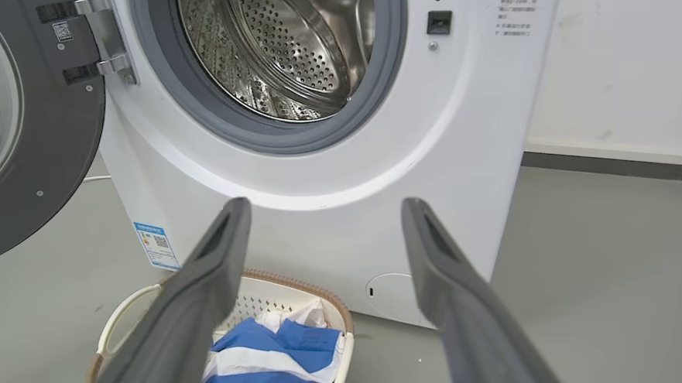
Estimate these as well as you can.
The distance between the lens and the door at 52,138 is four hundred fifty-seven millimetres.
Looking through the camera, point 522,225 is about eight hundred sixty-one millimetres away.
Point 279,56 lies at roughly eight hundred thirty-six millimetres from the camera.
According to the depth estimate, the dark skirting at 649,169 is nine hundred sixty-seven millimetres from the camera.
